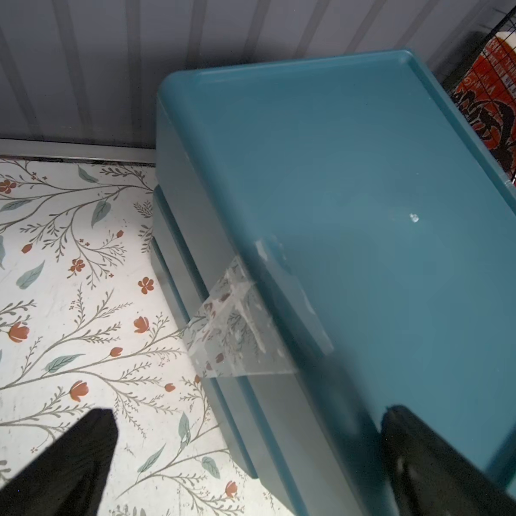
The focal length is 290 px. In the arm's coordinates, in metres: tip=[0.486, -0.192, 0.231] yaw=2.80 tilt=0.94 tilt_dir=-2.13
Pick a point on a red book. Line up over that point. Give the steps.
Red book: pixel (497, 95)
Going straight down, the gripper lands at: (180, 408)
Offset right in the picture ≈ 0.295 m
Offset up in the picture ≈ 0.283 m
Picture right, in the arm's axes = (cos(yaw), sin(yaw)) = (cos(2.80), sin(2.80)) = (-0.942, 0.335)
Picture up, in the arm's axes = (-sin(yaw), cos(yaw)) = (-0.335, -0.942)
Move = offset right * picture right + offset up * picture up = 0.295 * (-0.942, 0.335) + 0.283 * (-0.335, -0.942) = (-0.373, -0.168) m
Target = tip + move = (0.486, -0.192) + (-0.373, -0.168) = (0.113, -0.360) m
Length of the move = sqrt((-0.373)^2 + (-0.168)^2) = 0.409 m
Already lined up (within 0.02 m)? 0.409 >= 0.02, so no
